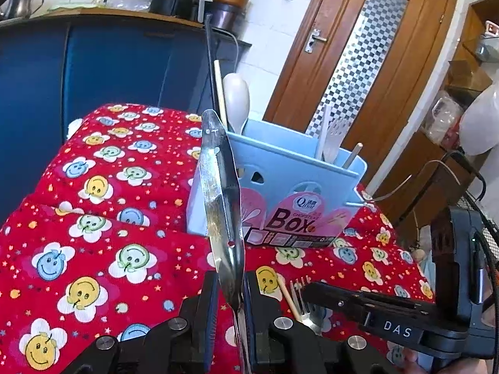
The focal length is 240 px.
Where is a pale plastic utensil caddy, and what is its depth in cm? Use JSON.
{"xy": [298, 200], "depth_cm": 21.5}
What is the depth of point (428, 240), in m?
0.494
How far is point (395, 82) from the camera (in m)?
1.039
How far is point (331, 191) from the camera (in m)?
0.215
